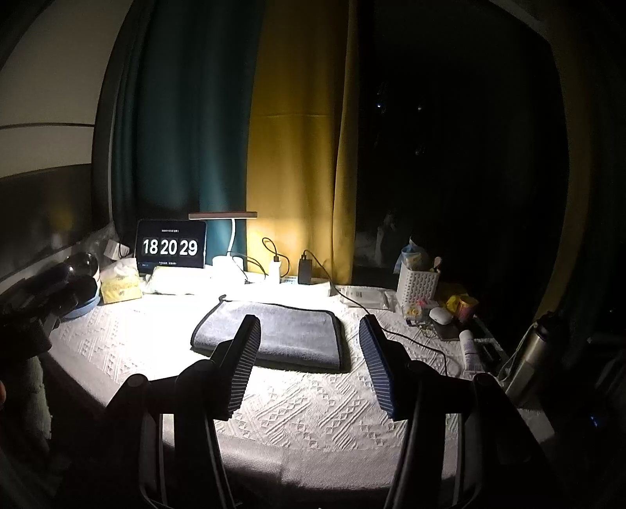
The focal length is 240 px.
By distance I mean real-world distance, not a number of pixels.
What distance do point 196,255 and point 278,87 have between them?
0.552 m

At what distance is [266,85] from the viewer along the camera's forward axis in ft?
1.775

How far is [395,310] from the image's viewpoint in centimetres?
62.5

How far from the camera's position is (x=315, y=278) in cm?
73.8

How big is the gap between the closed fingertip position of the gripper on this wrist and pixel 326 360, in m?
0.324

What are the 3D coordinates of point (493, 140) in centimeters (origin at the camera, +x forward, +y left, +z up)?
(62.1, -67.4, 42.6)

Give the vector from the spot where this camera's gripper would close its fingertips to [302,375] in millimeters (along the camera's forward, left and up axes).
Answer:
(265, 15, -176)

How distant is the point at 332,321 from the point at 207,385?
0.499m

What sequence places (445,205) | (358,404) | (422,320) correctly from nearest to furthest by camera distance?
(358,404)
(422,320)
(445,205)

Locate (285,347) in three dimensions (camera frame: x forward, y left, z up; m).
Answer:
(0.436, 0.048, -0.174)

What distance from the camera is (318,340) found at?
0.478 metres

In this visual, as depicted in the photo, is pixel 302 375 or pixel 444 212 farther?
pixel 444 212

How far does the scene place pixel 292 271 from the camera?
74.7cm

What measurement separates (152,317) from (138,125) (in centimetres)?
65.3

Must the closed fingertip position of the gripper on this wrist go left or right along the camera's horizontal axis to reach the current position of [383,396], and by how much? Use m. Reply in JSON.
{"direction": "right", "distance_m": 0.025}

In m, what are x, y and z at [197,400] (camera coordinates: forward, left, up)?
(0.057, 0.034, -0.043)

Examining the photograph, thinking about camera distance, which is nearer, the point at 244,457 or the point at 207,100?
the point at 244,457

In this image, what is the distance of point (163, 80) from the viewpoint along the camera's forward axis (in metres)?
0.537

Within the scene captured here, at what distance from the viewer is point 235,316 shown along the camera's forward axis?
530 mm

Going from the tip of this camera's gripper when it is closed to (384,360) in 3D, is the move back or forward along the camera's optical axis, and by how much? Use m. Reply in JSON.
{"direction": "back", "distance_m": 0.048}

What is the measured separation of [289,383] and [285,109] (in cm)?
63.3

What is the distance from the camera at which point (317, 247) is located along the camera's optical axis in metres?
0.712

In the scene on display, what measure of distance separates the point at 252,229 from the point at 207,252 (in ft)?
0.563

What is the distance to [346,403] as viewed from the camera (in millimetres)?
335

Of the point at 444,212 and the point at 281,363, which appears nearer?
the point at 281,363

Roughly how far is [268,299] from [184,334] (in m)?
0.252

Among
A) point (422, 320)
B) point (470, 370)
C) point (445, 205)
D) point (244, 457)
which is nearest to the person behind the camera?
point (244, 457)
